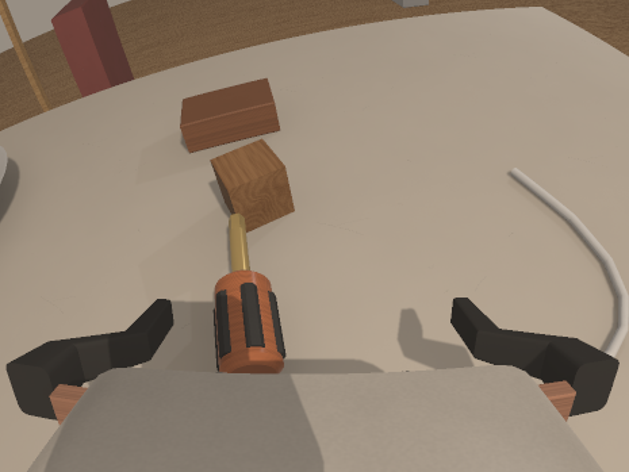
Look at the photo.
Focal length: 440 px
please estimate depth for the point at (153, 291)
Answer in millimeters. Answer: Roughly 192 mm from the viewpoint.
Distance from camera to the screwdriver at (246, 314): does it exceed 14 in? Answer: no
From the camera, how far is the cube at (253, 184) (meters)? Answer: 0.194 m, roughly.
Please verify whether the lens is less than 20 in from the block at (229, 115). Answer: yes
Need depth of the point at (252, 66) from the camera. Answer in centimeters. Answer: The camera is 34.7 cm from the point at (252, 66).
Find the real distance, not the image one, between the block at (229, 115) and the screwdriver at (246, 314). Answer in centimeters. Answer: Roughly 14.7 cm in a straight line.
